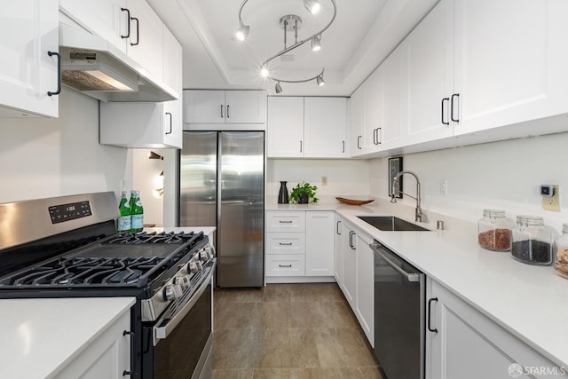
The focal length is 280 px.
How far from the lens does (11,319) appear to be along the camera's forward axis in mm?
746

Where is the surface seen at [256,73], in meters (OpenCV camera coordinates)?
(-0.30, -1.26, 3.02)

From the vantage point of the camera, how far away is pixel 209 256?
1.58 m

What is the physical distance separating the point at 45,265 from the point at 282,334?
5.61 feet

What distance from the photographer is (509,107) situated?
107 cm

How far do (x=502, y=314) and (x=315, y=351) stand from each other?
155cm

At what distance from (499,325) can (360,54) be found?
2.21 m

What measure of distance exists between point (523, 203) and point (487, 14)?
3.00ft

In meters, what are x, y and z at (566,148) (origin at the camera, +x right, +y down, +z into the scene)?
(1.21, -0.18, 1.19)

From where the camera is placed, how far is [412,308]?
1.31 m

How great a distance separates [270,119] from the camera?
3363 millimetres

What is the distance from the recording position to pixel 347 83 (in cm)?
295

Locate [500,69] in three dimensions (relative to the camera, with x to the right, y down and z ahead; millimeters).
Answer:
(868, -479, 1112)

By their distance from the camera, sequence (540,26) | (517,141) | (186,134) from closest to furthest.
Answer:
(540,26)
(517,141)
(186,134)

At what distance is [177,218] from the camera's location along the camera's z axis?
3131 mm

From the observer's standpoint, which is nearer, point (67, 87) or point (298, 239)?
point (67, 87)

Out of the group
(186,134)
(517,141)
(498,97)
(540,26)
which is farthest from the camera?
(186,134)

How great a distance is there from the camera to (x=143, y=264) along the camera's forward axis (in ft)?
3.62

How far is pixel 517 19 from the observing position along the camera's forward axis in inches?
40.6

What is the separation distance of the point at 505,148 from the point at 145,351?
6.32ft

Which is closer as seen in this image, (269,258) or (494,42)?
(494,42)

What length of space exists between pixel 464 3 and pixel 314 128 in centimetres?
214
